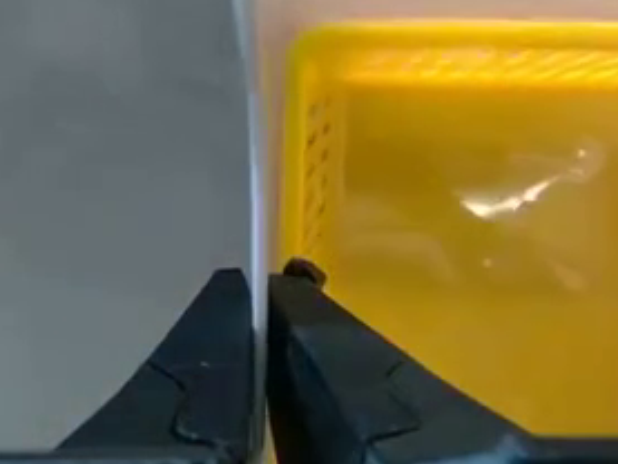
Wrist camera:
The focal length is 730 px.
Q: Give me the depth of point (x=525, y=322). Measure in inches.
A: It's roughly 8.8 inches from the lens.
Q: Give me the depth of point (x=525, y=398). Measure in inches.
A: It's roughly 9.0 inches from the lens.
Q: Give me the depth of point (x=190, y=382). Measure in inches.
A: It's roughly 2.8 inches from the lens.
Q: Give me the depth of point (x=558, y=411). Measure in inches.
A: It's roughly 9.0 inches from the lens.
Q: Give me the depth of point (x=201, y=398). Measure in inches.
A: It's roughly 2.7 inches from the lens.
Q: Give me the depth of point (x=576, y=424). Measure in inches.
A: It's roughly 9.0 inches from the lens.
